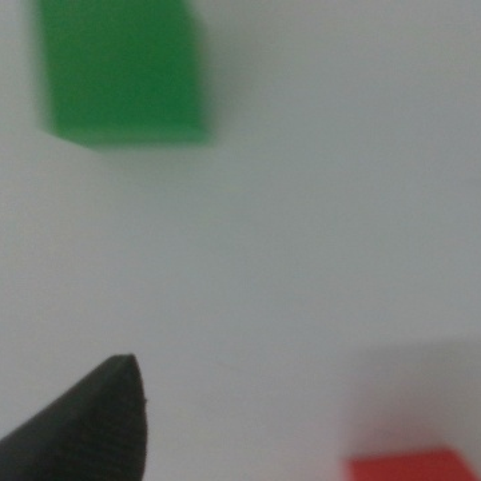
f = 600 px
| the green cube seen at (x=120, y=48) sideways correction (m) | left: 0.070 |
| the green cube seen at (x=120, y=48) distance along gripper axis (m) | 0.117 |
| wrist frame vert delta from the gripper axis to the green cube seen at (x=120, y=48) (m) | up: 0.055 |
